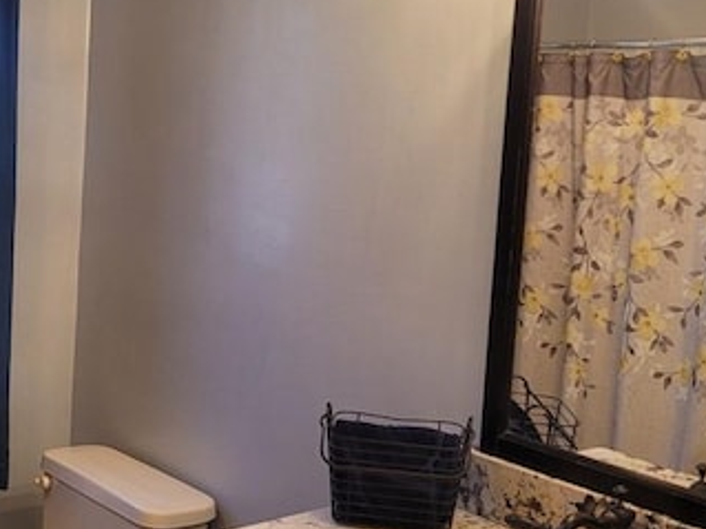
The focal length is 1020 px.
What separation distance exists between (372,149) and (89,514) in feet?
3.47

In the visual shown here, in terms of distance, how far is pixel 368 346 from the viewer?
194cm

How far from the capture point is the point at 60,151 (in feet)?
8.62

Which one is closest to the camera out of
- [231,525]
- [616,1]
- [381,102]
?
[616,1]

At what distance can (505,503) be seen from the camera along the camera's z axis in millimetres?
1729

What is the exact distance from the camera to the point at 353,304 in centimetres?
196

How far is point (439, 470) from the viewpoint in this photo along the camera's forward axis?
1669mm

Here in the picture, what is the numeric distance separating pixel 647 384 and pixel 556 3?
0.61 m

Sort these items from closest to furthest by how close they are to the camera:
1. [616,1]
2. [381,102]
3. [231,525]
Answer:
[616,1] → [381,102] → [231,525]

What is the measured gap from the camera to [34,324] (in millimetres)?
2639

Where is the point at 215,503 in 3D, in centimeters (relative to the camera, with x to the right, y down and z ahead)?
(-31, 53, 226)

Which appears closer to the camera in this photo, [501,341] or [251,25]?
[501,341]

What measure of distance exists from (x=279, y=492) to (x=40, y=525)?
94cm

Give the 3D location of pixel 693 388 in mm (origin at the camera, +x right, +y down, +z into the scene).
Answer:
(486, 177, 1524)

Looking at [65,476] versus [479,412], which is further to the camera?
[65,476]

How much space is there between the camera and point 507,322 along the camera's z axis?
1722 mm

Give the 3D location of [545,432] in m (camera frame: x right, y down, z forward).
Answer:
(0.31, 0.27, 1.69)

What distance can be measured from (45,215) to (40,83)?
0.35 m

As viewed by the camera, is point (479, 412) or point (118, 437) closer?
point (479, 412)

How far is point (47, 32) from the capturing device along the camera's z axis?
2.56m

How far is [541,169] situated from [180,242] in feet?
3.24

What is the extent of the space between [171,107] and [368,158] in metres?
0.67

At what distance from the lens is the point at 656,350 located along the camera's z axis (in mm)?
1565
